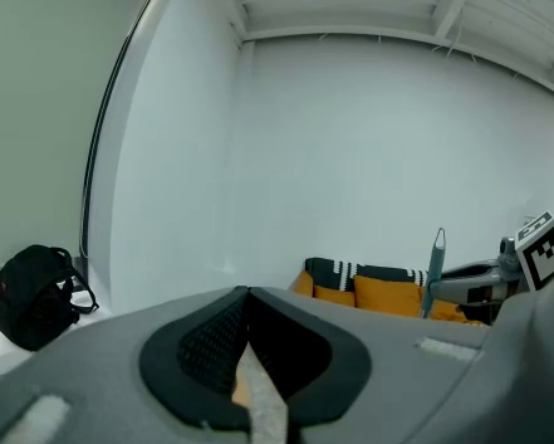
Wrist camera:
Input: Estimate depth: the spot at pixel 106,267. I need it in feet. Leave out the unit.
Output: 2
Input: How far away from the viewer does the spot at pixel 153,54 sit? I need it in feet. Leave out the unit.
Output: 2
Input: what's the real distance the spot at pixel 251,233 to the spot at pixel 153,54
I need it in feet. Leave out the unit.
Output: 5
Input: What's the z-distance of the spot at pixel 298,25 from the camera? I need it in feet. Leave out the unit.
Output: 4
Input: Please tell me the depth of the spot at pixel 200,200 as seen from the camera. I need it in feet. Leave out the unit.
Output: 4
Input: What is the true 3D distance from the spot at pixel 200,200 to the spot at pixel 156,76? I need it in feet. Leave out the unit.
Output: 3
